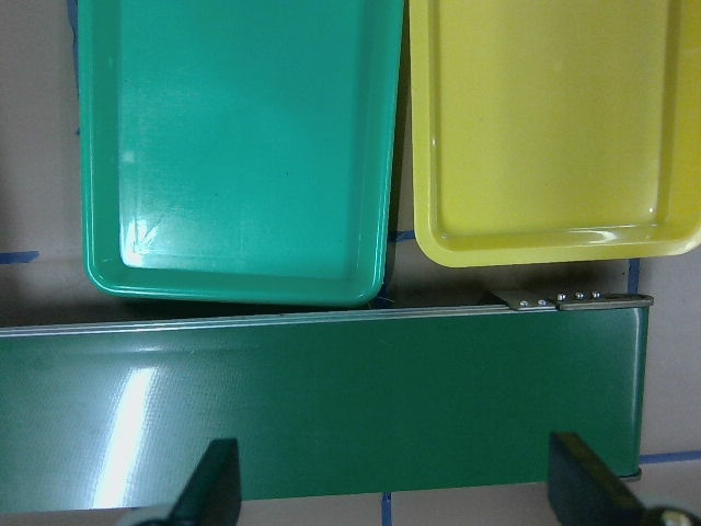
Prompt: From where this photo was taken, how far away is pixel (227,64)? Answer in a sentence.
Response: Pixel (227,64) has a depth from the camera of 42.2 centimetres.

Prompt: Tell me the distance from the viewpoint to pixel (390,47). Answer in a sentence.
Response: The camera sees pixel (390,47) at a depth of 40.4 centimetres.

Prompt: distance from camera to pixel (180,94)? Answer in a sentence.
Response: The estimated depth of pixel (180,94) from the camera is 42.5 centimetres.

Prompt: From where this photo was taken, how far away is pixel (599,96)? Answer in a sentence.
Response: The range from the camera to pixel (599,96) is 44.0 centimetres.

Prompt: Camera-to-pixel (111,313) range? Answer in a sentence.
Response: The distance between the lens and pixel (111,313) is 45.7 centimetres.

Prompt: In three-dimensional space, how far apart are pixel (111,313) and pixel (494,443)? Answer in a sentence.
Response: Going straight from pixel (111,313) to pixel (494,443) covers 35.1 centimetres.

